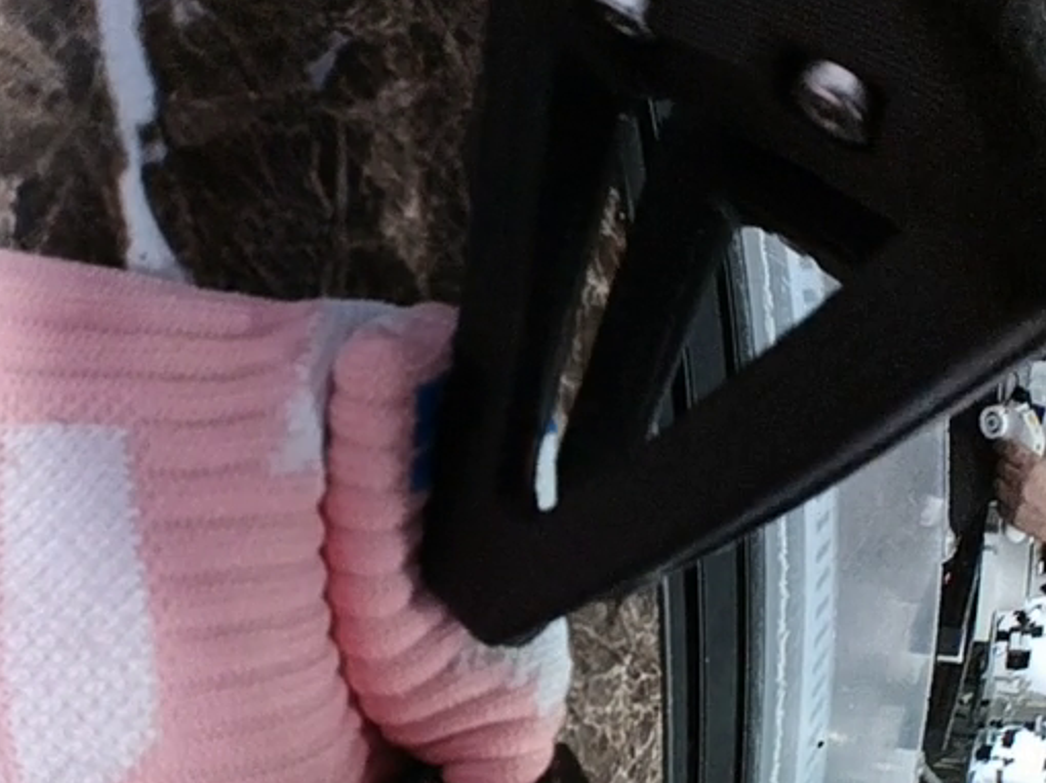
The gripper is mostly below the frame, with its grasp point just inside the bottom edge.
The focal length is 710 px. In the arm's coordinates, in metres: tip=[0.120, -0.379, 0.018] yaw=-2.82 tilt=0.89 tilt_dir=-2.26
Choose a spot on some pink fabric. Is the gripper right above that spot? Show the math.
Pink fabric: at (156, 667)
Going straight down, the gripper lands at: (452, 758)
Error right in the image ~ -0.046 m
Error up in the image ~ 0.030 m
Image right, in the arm's axes = (cos(yaw), sin(yaw)) = (cos(-2.82), sin(-2.82)) = (-0.949, -0.316)
Image up, in the arm's axes = (-sin(yaw), cos(yaw)) = (0.316, -0.949)
Move = error right * image right + error up * image up = -0.046 * (-0.949, -0.316) + 0.030 * (0.316, -0.949) = (0.053, -0.014) m
New position = tip + move = (0.120, -0.379) + (0.053, -0.014) = (0.173, -0.393) m
Distance to move = sqrt(0.053**2 + (-0.014)**2) = 0.055 m
Lined up (within 0.02 m)? 0.055 >= 0.02, so no
